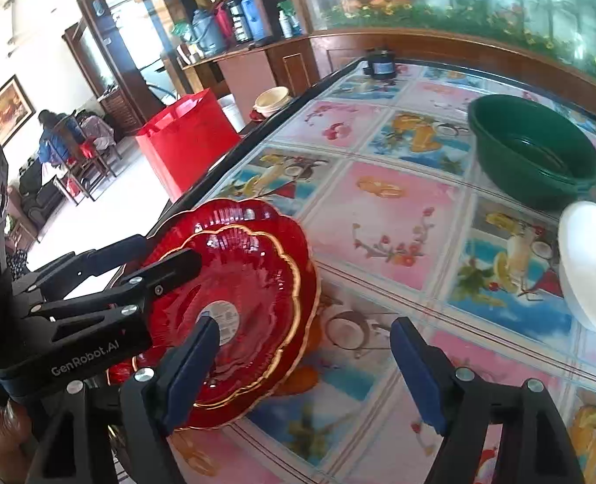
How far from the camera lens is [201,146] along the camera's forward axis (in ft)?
1.982

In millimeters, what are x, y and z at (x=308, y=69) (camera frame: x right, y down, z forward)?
(53, -947, 1262)

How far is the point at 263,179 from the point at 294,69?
127.1 cm

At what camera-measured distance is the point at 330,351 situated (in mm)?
182

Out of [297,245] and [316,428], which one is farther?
[297,245]

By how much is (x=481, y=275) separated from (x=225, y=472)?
0.249 metres

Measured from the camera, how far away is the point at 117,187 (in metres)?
2.265

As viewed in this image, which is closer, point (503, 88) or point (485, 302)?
point (485, 302)

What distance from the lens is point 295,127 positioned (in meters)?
0.392

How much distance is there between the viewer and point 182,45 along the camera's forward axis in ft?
4.542

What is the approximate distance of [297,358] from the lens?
140mm

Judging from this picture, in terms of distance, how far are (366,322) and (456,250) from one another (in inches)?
3.93

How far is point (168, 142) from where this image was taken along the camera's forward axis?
54.4 cm

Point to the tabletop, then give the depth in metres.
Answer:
[395,223], 0.234 metres

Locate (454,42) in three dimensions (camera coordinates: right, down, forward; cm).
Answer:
(64.5, -84.7, 75.2)

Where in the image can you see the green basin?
[531,158]

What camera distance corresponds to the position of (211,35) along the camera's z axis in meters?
1.261

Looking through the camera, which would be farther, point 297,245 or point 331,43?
point 331,43

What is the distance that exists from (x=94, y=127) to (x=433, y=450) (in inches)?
140.34
